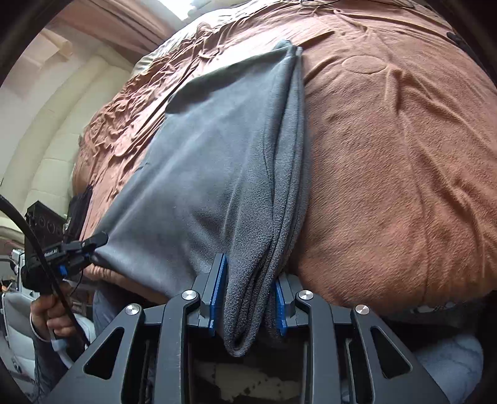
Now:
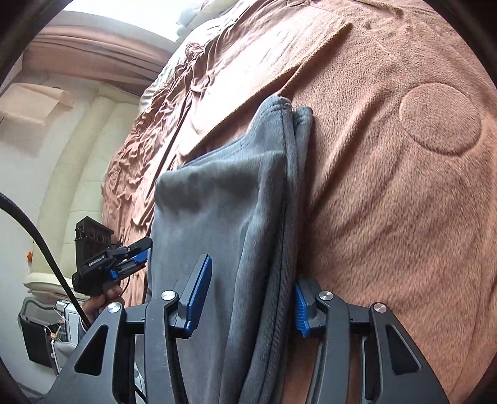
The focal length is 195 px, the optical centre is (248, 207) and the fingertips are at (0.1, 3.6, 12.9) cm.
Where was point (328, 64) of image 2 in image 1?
[312, 47]
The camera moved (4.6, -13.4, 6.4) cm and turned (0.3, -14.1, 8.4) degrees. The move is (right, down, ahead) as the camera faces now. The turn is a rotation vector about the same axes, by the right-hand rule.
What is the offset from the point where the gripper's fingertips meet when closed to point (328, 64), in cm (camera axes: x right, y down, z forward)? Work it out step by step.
Match in image 1: (312, 47)
Lens distortion: too large to triangulate
Depth by eye ≈ 11.7 cm
Right of the camera ≈ 6.6 cm
Down from the camera ≈ -11.8 cm
Offset = (right, down, depth) - fingertips = (6.6, -11.8, 11.7) - (0.1, 3.6, 12.9) = (6.5, -15.4, -1.2) cm
Is that point where the fingertips would close? no
